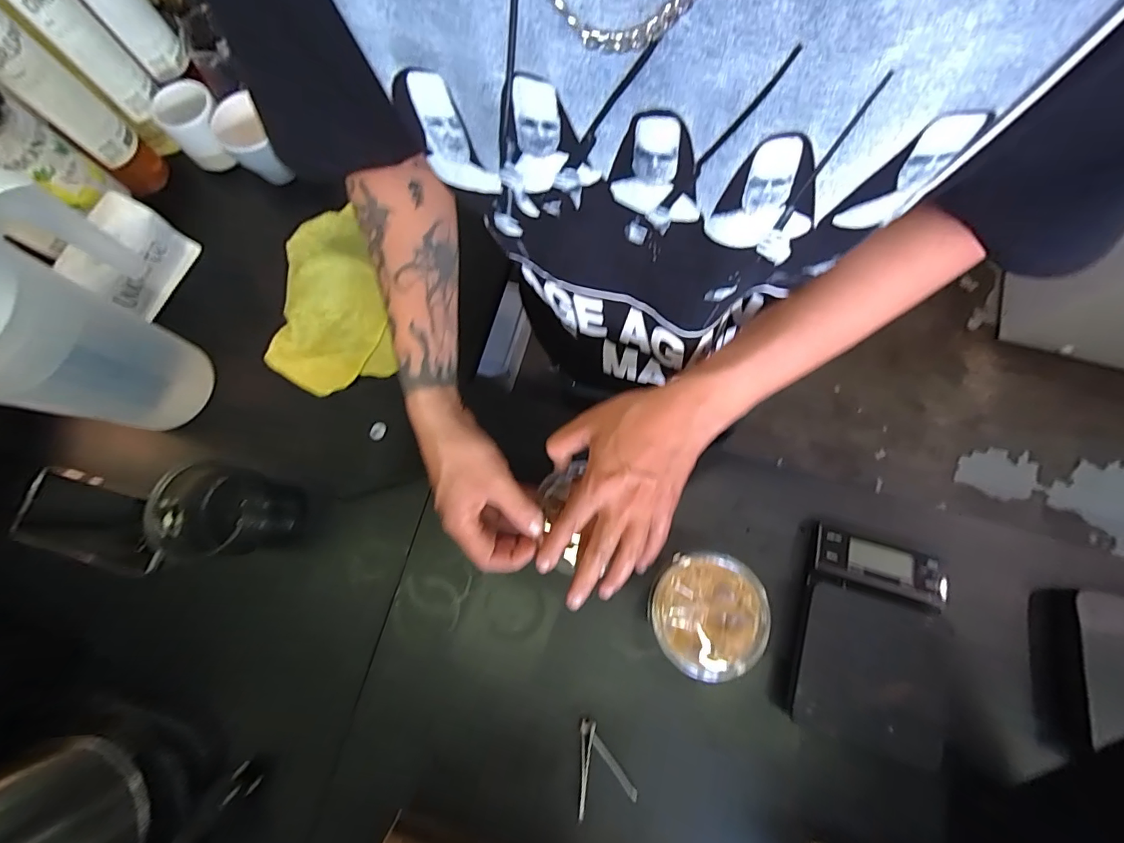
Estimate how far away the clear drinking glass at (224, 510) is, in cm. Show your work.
Opposite edges: (142, 517), (307, 500)
Real span ≈ 16.0 cm
Span in the image = √((307 - 142)² + (517 - 500)²) = 166 px
Focal length ≈ 470 px
Distance = focal length × real span / span in the image = 470 × 16.0 / 166 = 45.3 cm
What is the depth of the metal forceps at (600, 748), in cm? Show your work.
Opposite edges: (581, 717), (581, 823)
Real span ≈ 9.8 cm
Span in the image = 823 - 717 = 106 px
Distance = focal length × real span / span in the image = 470 × 9.8 / 106 = 43.5 cm
